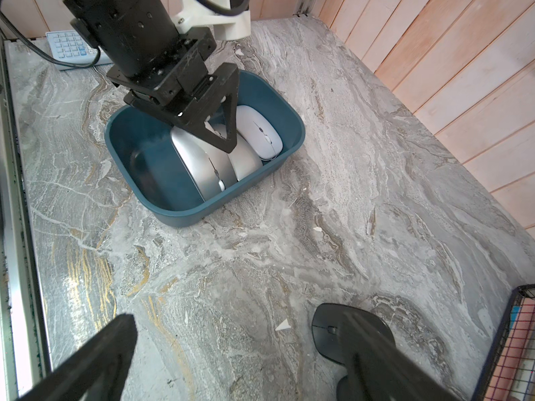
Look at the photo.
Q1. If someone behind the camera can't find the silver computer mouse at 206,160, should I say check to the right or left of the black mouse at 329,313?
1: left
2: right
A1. 1

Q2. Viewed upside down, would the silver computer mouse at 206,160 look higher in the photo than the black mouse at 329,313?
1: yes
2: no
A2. 2

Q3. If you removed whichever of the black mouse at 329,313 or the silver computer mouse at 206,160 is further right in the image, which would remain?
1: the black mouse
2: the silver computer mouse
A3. 2

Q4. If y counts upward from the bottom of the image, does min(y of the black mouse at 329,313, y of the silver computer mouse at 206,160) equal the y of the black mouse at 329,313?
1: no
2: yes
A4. 2

